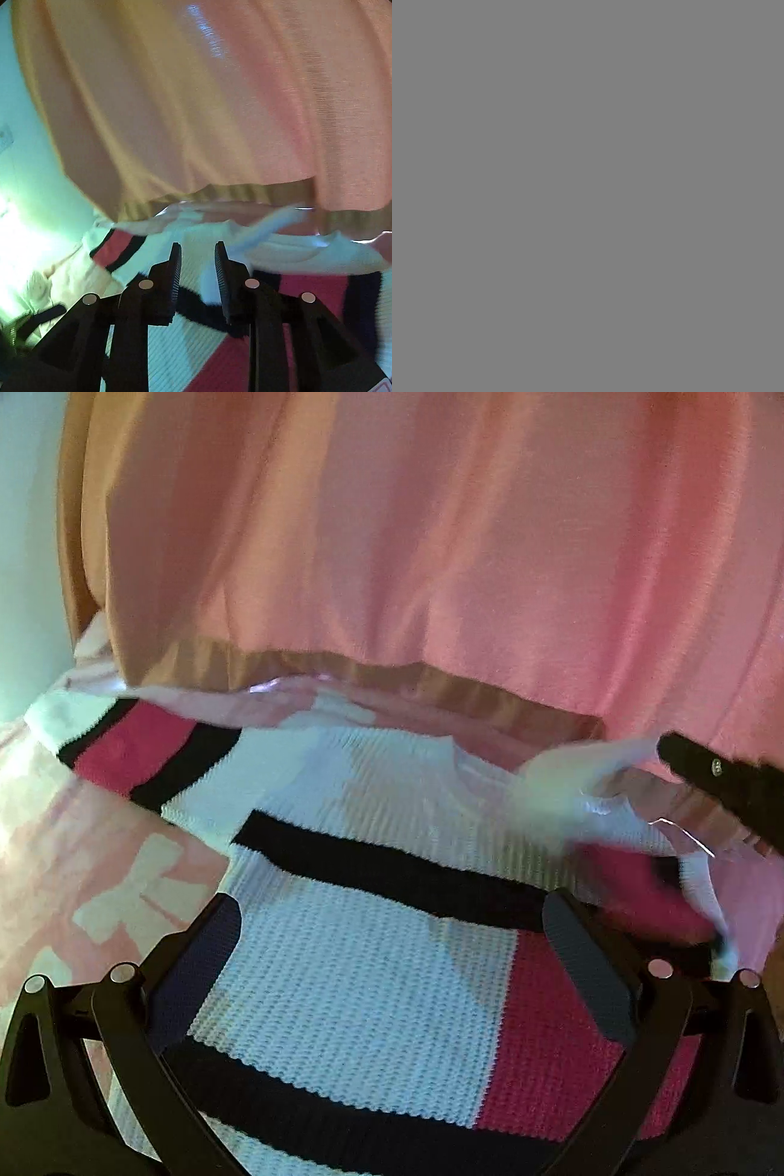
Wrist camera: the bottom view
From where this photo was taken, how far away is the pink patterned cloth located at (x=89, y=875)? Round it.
0.24 m
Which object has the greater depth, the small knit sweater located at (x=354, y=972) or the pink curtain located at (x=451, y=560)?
the pink curtain
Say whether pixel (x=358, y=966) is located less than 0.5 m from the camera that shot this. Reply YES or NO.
YES
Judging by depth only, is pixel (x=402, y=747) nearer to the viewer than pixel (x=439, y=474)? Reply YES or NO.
NO
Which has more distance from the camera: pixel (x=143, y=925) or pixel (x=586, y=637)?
pixel (x=586, y=637)
